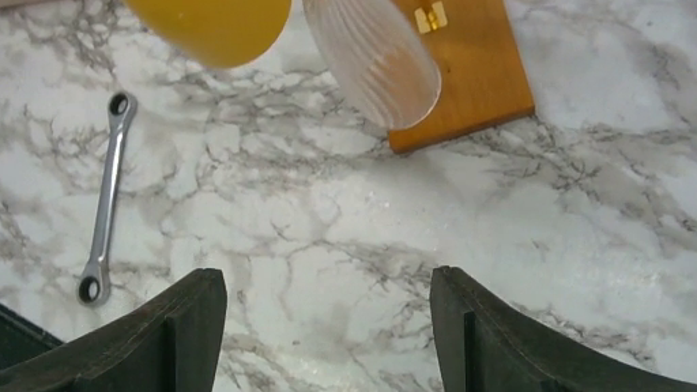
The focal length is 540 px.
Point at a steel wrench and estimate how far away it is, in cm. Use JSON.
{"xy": [93, 289], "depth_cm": 55.2}
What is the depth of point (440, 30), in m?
0.46
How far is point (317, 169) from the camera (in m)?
0.49
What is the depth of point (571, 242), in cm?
41.0
